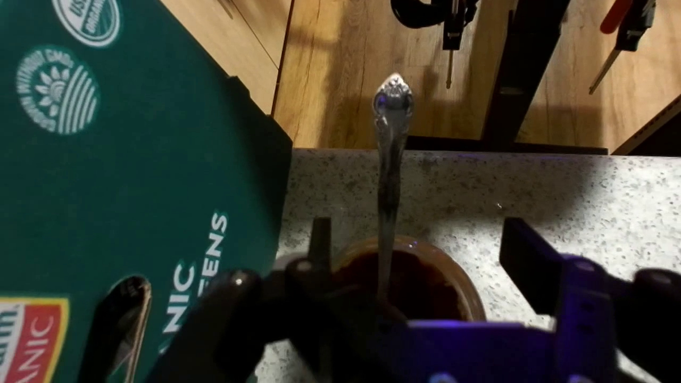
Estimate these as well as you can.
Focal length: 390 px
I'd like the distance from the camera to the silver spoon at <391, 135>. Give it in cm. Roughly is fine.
18 cm

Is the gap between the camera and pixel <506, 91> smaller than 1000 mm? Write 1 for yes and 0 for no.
1

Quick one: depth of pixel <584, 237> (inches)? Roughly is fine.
13 in

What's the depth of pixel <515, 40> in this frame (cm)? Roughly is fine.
64 cm

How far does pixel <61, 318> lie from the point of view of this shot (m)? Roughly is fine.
0.17 m

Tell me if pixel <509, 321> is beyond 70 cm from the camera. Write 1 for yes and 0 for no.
0

